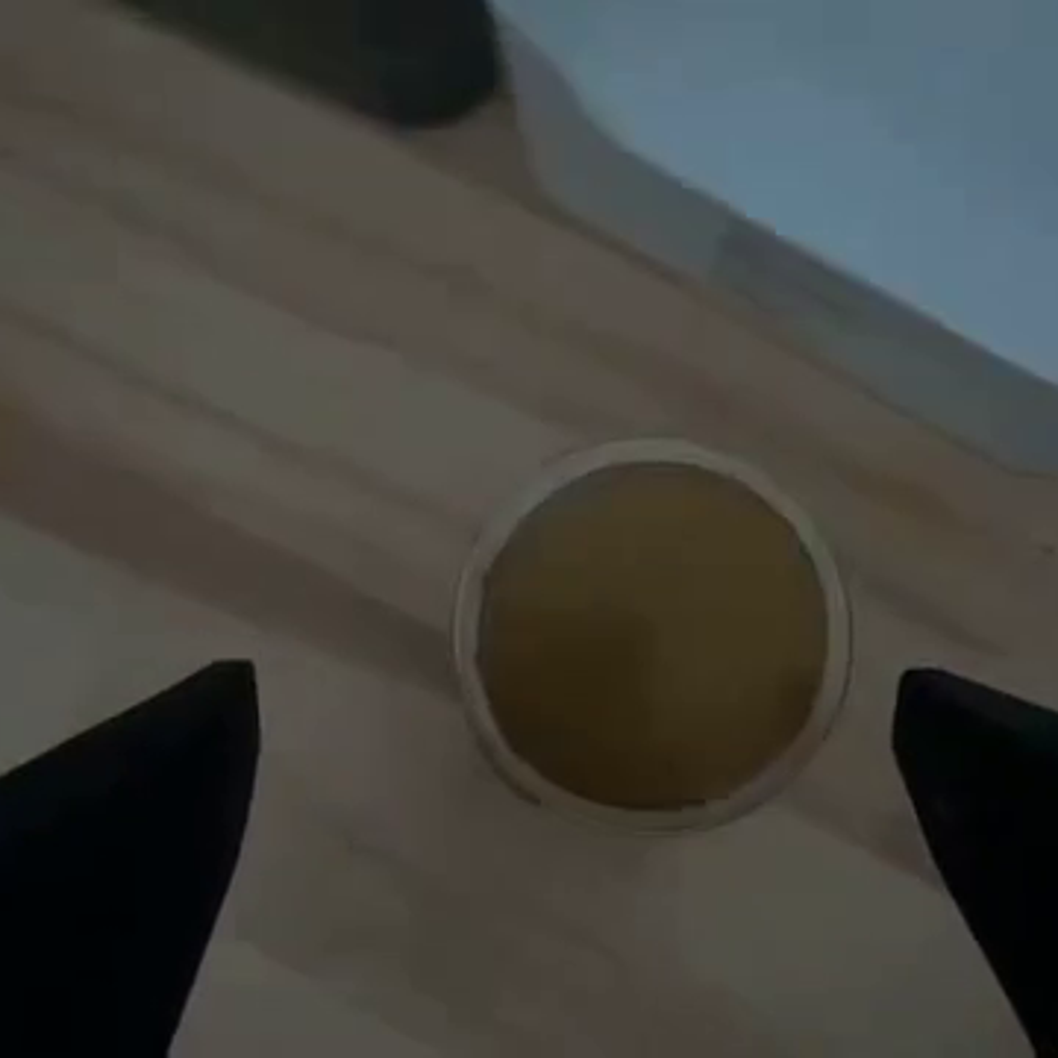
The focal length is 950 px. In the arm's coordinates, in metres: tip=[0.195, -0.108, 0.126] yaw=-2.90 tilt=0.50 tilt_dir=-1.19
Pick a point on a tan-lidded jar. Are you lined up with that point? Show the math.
Tan-lidded jar: pixel (650, 630)
Spot straight below the gripper: (587, 689)
Offset right in the picture ≈ 0.009 m
Offset up in the picture ≈ 0.009 m
Picture right, in the arm's axes = (cos(yaw), sin(yaw)) = (cos(-2.90), sin(-2.90)) = (-0.971, -0.239)
Picture up, in the arm's axes = (-sin(yaw), cos(yaw)) = (0.239, -0.971)
Move = offset right * picture right + offset up * picture up = 0.009 * (-0.971, -0.239) + 0.009 * (0.239, -0.971) = (-0.007, -0.011) m
Goal = tip + move = (0.195, -0.108) + (-0.007, -0.011) = (0.188, -0.119) m
Length of the move = sqrt((-0.007)^2 + (-0.011)^2) = 0.013 m
Lined up (within 0.02 m)? 0.013 < 0.02, so yes
